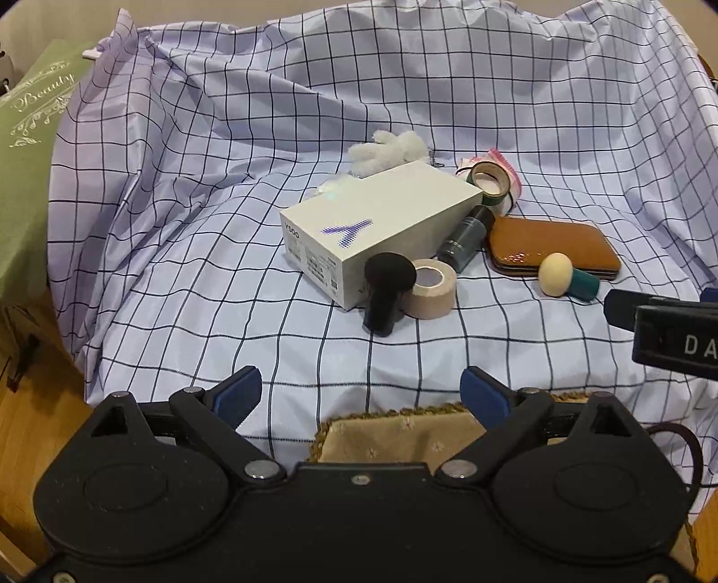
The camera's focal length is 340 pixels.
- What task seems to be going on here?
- Picking up or sorting small household items
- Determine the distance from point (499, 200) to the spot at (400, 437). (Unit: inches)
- 10.3 in.
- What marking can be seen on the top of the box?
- It has a purple-blue mark shaped roughly like a letter Y.
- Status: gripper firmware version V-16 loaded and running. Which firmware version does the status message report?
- V-16
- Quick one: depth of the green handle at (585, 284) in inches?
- 9.7 in.
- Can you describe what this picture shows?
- A black gripper faces a group of small items, including a box, rolls of tape and a brown case, on a white cloth with dark grid lines.
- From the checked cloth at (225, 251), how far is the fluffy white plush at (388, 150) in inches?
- 9.7 in.
